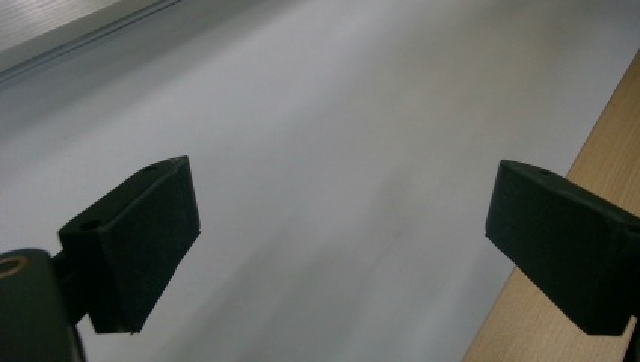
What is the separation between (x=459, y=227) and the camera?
0.146 m

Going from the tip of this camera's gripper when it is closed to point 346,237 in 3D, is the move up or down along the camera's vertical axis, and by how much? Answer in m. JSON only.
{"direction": "down", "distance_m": 0.022}

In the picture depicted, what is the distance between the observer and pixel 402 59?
204 millimetres

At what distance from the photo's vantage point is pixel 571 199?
0.228 ft

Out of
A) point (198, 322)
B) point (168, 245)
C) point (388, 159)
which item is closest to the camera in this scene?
point (168, 245)

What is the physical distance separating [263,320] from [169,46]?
0.557 feet

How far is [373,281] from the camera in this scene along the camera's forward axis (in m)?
0.131

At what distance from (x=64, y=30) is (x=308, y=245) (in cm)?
18.2

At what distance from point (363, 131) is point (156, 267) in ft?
0.400

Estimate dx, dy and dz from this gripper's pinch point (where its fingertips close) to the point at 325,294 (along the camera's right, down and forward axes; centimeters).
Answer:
(-0.8, 4.2, 1.5)

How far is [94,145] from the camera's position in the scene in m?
0.158

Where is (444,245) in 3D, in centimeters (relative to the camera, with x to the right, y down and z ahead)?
(5.4, 2.8, 14.1)

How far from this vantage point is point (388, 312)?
0.125 metres

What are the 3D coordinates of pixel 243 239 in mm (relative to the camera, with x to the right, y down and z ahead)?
(-32, 24, 137)

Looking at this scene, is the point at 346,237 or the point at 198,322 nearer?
the point at 198,322

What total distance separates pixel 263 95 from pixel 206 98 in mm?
31

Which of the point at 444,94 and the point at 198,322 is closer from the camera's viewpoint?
the point at 198,322

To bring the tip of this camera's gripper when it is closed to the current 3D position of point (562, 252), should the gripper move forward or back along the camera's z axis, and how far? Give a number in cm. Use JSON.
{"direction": "back", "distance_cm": 4.0}

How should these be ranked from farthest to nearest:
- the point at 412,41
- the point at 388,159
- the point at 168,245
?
the point at 412,41
the point at 388,159
the point at 168,245

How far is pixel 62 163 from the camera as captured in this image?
15.1 centimetres

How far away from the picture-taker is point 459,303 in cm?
12.8

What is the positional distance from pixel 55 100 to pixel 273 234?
141mm

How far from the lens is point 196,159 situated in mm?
157

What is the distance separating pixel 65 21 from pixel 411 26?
20.9 centimetres

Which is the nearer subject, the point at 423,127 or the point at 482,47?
the point at 423,127

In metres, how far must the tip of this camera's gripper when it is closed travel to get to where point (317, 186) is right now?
0.042

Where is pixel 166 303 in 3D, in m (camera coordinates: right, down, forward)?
(-0.057, 0.046, 0.122)
